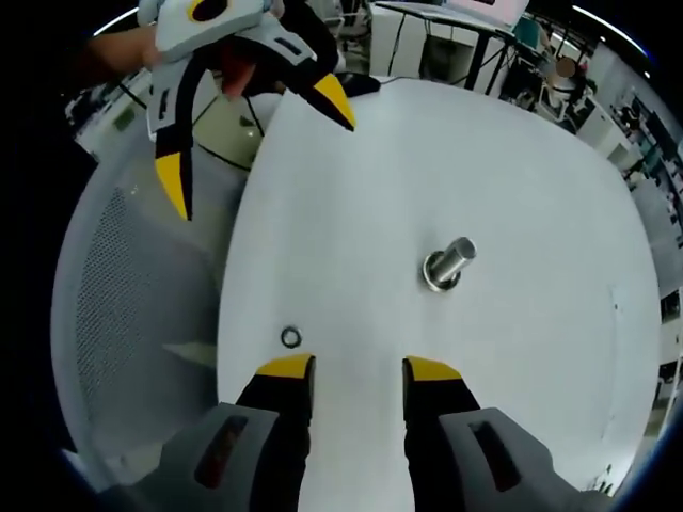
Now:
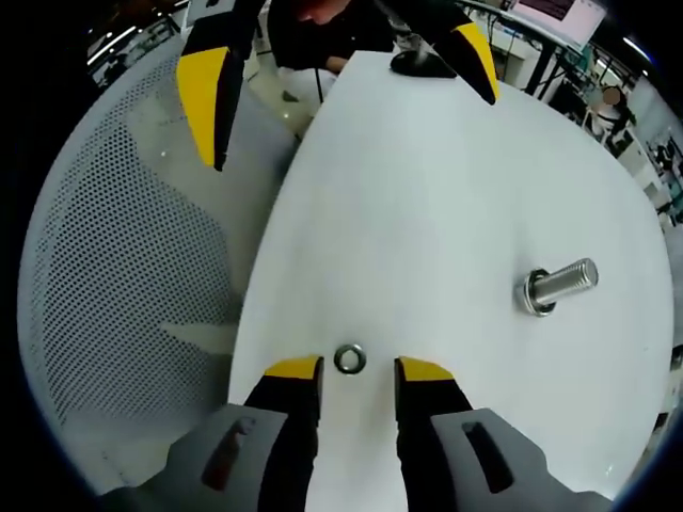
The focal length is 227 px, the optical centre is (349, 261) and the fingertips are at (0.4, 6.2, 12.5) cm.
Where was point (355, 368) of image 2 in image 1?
[294, 344]
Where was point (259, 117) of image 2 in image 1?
[211, 169]
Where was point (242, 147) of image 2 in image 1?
[202, 192]
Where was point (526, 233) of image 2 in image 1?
[432, 221]
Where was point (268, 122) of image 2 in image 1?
[218, 171]
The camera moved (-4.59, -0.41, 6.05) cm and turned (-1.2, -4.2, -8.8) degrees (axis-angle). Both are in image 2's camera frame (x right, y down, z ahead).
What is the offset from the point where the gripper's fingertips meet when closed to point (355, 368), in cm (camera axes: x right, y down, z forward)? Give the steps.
Match in image 1: (294, 344)
Lens distortion: too large to triangulate
Depth ~ 12.4 cm
Right of the camera ~ 0.3 cm
Down from the camera ~ 6.3 cm
From the fingertips = (right, down, depth) - fingertips = (0.3, 6.3, 12.4) - (0.4, 6.2, 12.5) = (-0.1, 0.1, -0.1) cm
Between the fingers? yes
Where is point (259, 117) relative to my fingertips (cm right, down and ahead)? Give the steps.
Match in image 1: (211, 169)
Lens distortion: too large to triangulate
Depth ~ 15.4 cm
Right of the camera ~ -7.7 cm
Down from the camera ~ -12.2 cm
From the fingertips = (right, down, depth) - fingertips = (-7.7, -12.2, 15.4) - (0.4, 6.2, 12.5) = (-8.1, -18.4, 2.9) cm
Between the fingers? no
